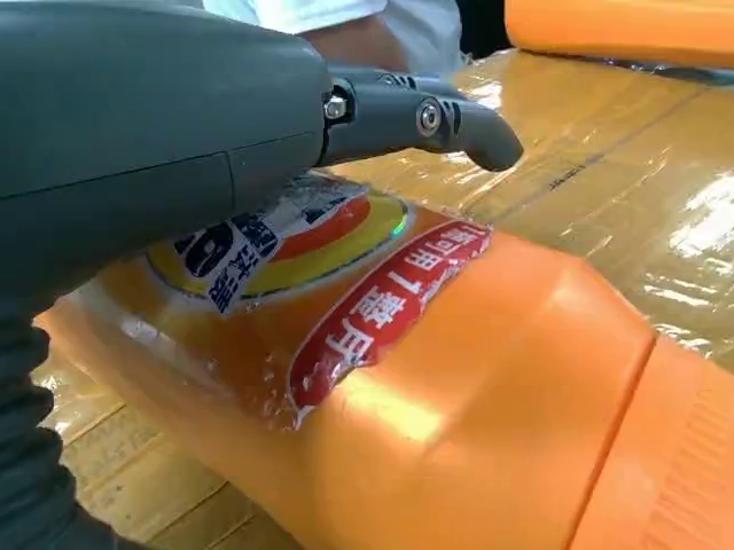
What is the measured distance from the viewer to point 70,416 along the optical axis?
0.178 m

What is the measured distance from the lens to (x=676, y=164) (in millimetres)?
232

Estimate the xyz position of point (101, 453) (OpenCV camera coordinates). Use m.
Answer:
(-0.088, 0.059, 0.164)

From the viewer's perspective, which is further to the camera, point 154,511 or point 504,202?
point 504,202

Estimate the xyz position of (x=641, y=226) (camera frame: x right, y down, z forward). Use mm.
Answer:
(117, -21, 205)

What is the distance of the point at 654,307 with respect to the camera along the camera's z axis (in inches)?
6.81

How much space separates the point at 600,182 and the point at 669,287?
7.2 centimetres

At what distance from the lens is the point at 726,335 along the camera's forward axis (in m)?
0.159

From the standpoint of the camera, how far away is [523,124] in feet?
0.923

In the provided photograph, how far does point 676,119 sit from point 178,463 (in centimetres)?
28.9

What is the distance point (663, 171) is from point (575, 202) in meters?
0.049

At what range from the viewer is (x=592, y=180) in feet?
0.767

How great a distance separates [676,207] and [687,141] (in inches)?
2.36

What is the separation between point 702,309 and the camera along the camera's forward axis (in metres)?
0.168

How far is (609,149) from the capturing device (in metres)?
0.250
